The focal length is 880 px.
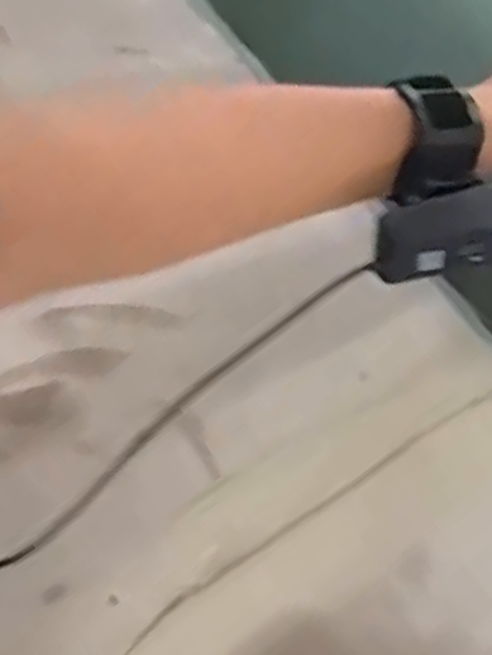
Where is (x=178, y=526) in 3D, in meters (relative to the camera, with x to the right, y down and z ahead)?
(-0.031, 0.094, 0.426)

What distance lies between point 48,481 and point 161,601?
0.085 m

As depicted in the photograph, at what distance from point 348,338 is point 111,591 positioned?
17.1 cm

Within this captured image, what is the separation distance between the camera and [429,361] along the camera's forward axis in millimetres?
462

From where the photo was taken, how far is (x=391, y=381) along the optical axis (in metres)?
0.457

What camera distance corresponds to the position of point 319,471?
43.7cm

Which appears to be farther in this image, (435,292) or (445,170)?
(435,292)

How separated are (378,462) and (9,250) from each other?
0.208 metres

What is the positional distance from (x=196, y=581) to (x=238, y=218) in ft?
0.557

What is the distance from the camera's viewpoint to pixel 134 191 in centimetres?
36.5

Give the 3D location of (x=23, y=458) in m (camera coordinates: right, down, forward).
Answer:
(-0.109, 0.064, 0.447)

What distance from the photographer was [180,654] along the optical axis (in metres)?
0.401

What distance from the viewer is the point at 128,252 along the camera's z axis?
373 mm

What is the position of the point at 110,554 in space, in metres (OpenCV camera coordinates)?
(-0.062, 0.106, 0.420)

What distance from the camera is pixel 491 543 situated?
1.382 ft

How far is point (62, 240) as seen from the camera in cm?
35.9

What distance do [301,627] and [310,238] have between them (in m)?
0.203

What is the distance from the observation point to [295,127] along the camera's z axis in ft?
1.221

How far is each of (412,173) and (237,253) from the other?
0.444 ft
